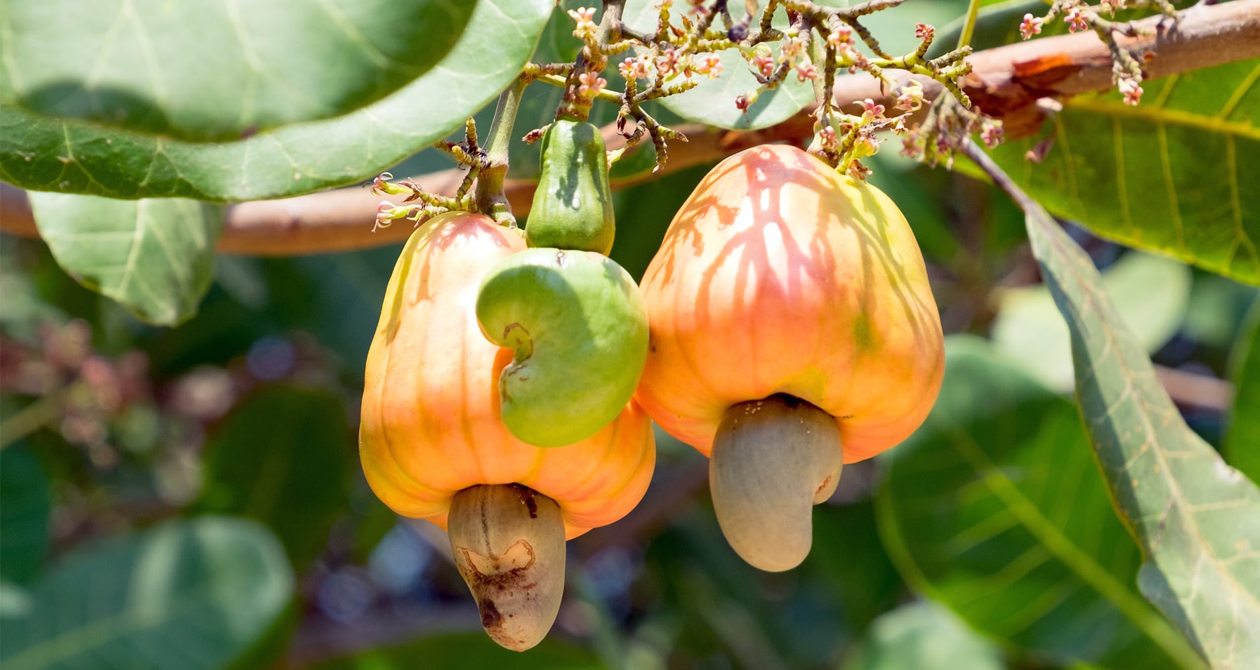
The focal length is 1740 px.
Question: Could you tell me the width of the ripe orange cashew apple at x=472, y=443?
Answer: The real-world width of the ripe orange cashew apple at x=472, y=443 is close to 0.060 m.

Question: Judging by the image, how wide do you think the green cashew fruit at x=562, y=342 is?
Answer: The green cashew fruit at x=562, y=342 measures 0.040 m across.

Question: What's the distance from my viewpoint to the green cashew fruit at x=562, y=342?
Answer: The green cashew fruit at x=562, y=342 appears at a camera distance of 0.353 m.

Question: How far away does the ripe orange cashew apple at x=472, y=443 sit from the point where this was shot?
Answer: Along the camera's viewing axis, the ripe orange cashew apple at x=472, y=443 is 0.367 m out.

